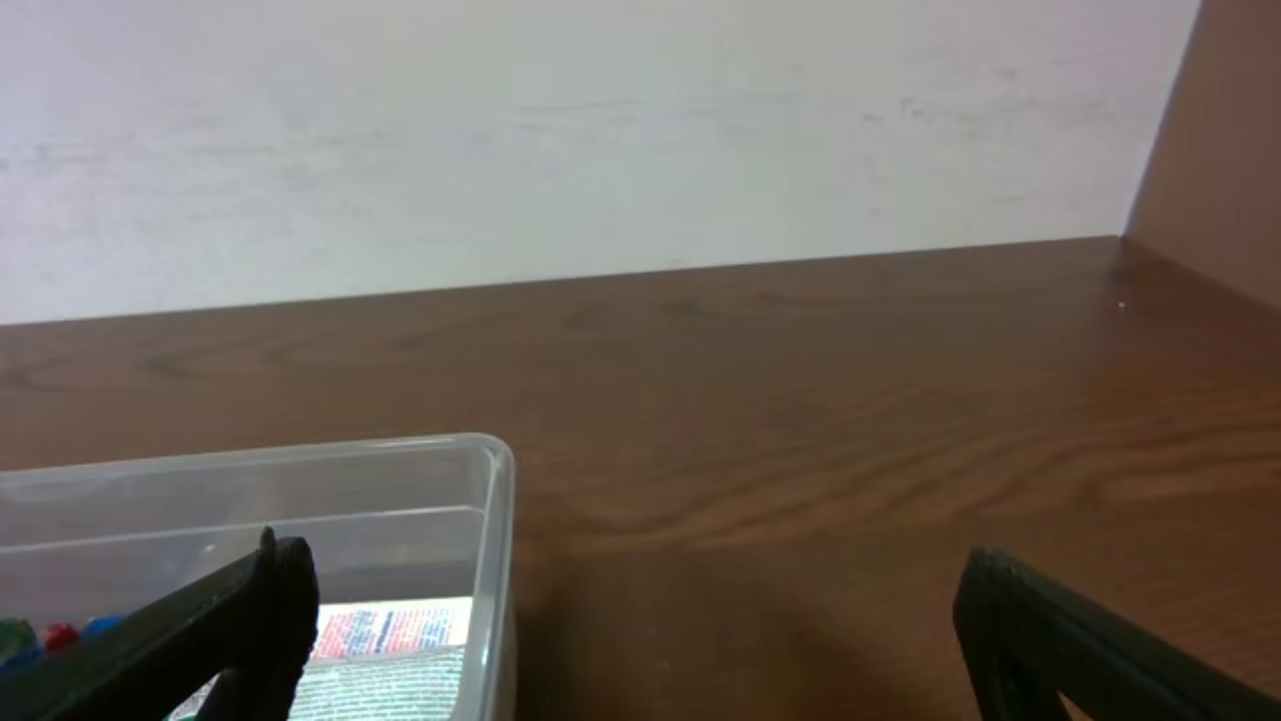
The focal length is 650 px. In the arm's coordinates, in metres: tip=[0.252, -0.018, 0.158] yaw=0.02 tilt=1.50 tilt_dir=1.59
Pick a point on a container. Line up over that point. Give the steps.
Container: at (117, 529)
Spot straight below the gripper: below the image
Offset right in the image ≈ -0.237 m
Offset up in the image ≈ 0.144 m
Image right, in the arm's axes = (cos(yaw), sin(yaw)) = (cos(0.02), sin(0.02)) = (1.000, 0.020)
Image up, in the arm's axes = (-sin(yaw), cos(yaw)) = (-0.020, 1.000)
Move = offset right × image right + offset up × image up = -0.237 × (1.000, 0.020) + 0.144 × (-0.020, 1.000) = (-0.240, 0.139) m
Target = tip + move = (0.252, -0.018) + (-0.240, 0.139) = (0.012, 0.121) m
Length of the move = √((-0.240)² + 0.139²) = 0.277 m
Lined up to begin with (within 0.02 m)? 0.277 ≥ 0.02, so no
